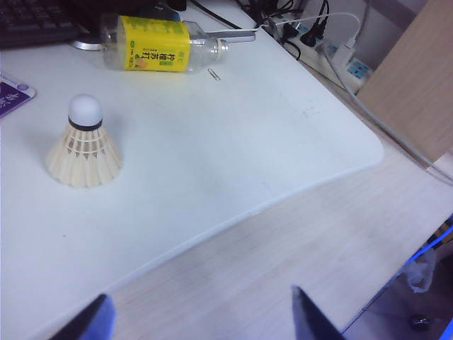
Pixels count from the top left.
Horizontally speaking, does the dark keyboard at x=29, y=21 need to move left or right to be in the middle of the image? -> right
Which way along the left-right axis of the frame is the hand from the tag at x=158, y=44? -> right
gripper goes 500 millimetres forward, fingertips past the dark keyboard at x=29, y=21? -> yes
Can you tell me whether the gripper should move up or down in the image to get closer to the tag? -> up
